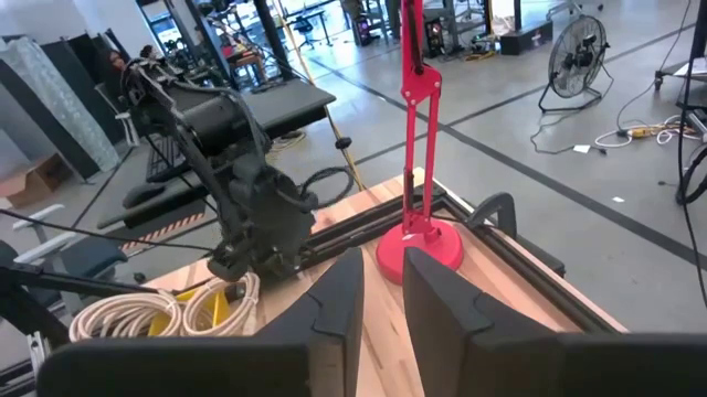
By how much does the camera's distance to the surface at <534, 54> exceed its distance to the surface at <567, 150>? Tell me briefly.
Approximately 1.58 m.
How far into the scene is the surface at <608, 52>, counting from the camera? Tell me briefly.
Approximately 3.28 m.
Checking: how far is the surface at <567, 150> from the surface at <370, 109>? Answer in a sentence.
The distance is about 2.11 m.
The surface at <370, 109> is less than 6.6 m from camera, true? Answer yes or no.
Yes
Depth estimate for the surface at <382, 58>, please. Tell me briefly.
Close to 5.34 m.
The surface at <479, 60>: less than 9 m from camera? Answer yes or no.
Yes
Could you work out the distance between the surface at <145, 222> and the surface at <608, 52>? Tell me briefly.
Just about 3.99 m.
